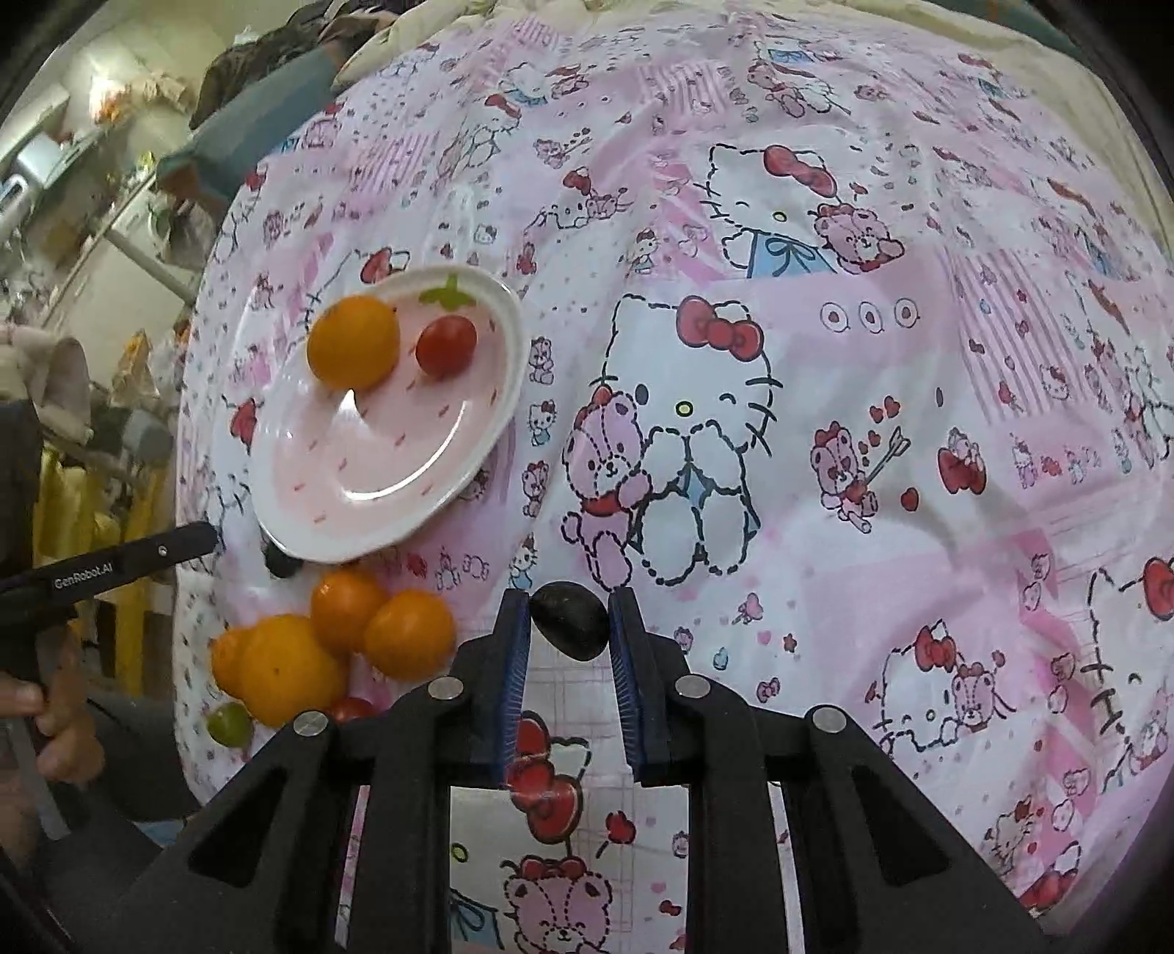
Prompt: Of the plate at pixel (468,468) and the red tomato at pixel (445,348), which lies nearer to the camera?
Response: the plate

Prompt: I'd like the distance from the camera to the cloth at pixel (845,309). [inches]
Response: roughly 7.2 inches

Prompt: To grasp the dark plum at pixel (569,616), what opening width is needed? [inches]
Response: roughly 1.0 inches

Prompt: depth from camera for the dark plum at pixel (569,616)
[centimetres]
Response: roughly 11.9 centimetres

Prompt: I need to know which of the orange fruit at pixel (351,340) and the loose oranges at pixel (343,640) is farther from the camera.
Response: the orange fruit

